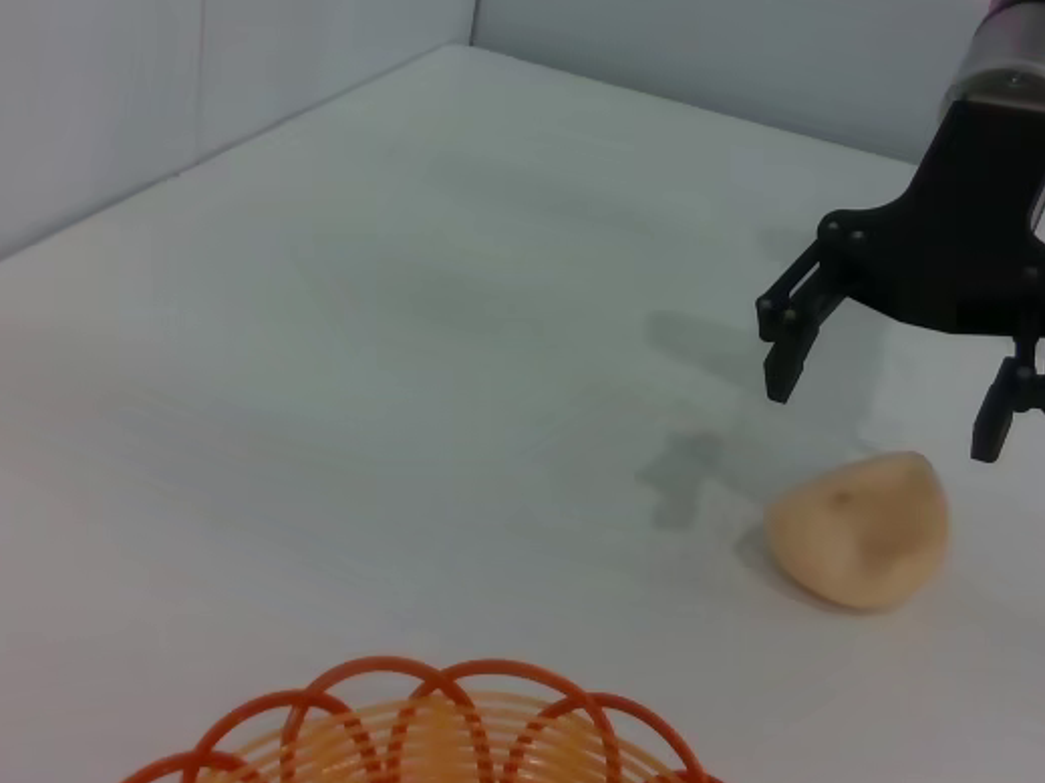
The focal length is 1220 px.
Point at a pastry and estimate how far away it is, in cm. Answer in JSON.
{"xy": [858, 530], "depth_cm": 43.5}
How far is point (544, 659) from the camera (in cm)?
39.5
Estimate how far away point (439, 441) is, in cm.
49.2
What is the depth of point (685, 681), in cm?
39.8
